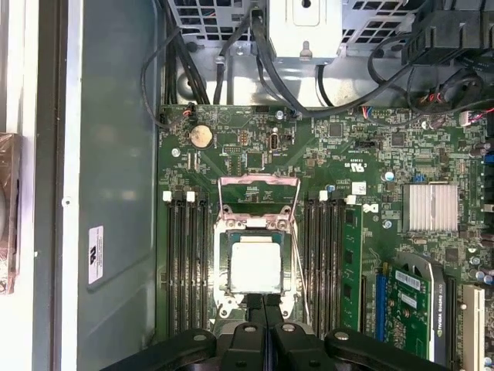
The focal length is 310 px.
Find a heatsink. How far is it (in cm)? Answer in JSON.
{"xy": [431, 207], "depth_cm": 27.2}
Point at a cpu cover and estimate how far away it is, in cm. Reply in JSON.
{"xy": [258, 181], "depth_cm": 28.4}
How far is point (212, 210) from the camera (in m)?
0.280
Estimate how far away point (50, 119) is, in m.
0.131
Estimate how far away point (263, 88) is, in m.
0.295
